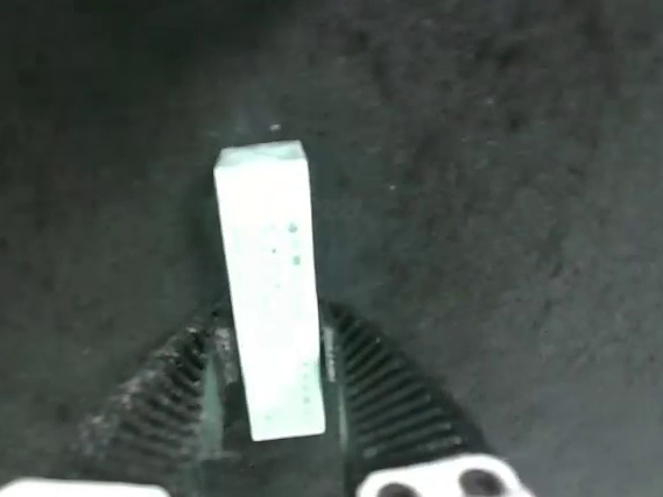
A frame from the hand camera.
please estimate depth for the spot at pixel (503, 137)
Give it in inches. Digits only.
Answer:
4.9
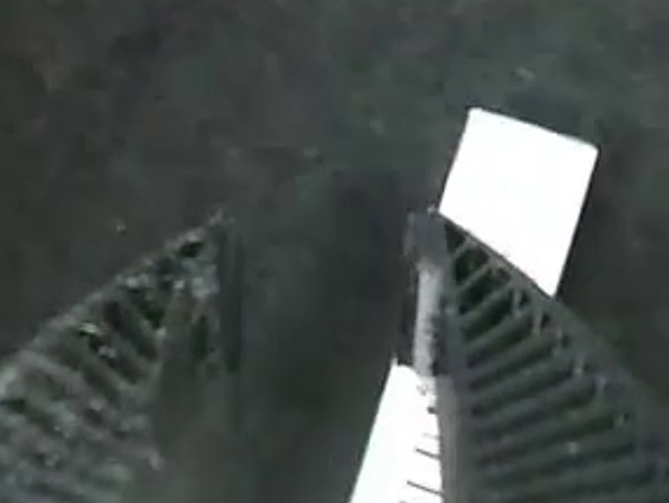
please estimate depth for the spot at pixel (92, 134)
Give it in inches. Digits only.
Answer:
5.7
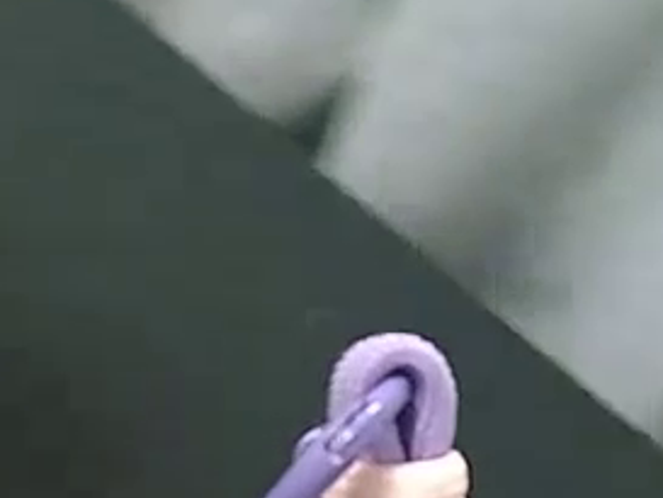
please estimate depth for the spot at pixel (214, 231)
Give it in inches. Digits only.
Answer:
17.8
